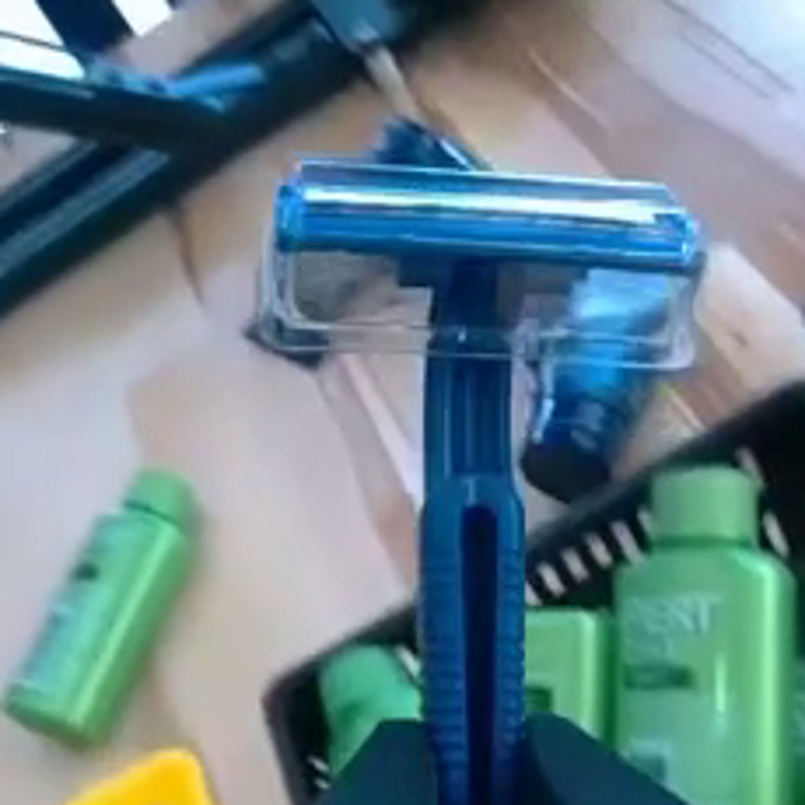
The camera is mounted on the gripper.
Input: Right or left: which direction should I push the green bottle at (64, 698) to close its gap with the photo's centre line?
Output: right
Input: If the camera were level and pointing due south, would the green bottle at (64, 698) be toward the west or east?
Output: east
